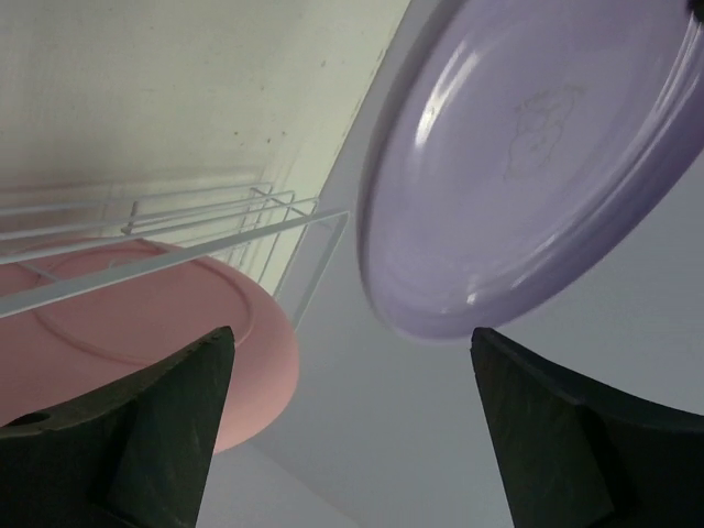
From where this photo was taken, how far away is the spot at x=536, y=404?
9.6 centimetres
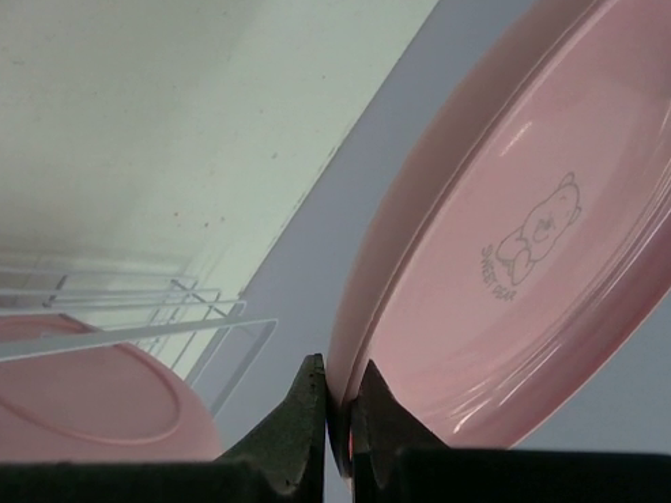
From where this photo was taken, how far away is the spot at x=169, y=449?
28.4 centimetres
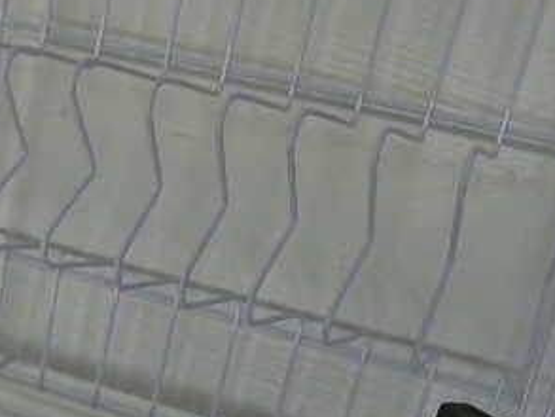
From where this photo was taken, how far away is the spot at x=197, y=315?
36.0 centimetres
